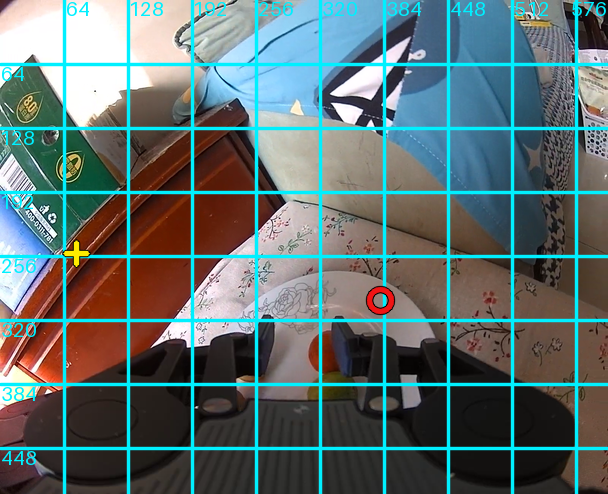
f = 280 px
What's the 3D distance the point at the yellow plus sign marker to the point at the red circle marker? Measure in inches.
12.0
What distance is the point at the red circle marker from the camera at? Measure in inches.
8.2
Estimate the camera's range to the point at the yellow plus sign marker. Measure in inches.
9.3
